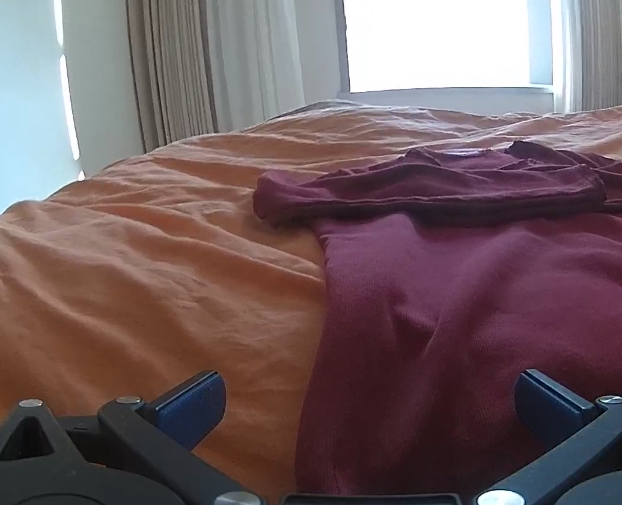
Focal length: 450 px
<question>Where in the image do you see a maroon long-sleeved shirt, and how far from the camera (in m)?</question>
<answer><545, 284>, 0.238 meters</answer>
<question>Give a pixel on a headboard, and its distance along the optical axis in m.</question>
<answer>No headboard in view.</answer>
<question>Give an estimate of the distance between point <336, 25> and point <174, 262>.</question>
<answer>Approx. 2.774 meters.</answer>
<question>Camera-to-point <279, 63> range?</question>
<answer>Approx. 2.648 meters.</answer>
